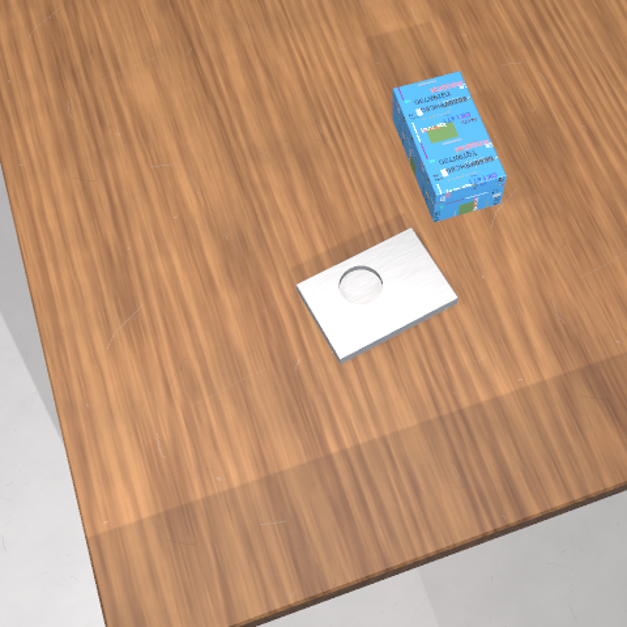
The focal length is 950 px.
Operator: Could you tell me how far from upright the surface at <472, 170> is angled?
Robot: 90 deg
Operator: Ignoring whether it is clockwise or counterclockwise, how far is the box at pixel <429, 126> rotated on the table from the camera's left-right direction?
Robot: 74 deg
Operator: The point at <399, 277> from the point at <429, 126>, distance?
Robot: 122 millimetres
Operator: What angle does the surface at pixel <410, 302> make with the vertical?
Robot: 90 deg
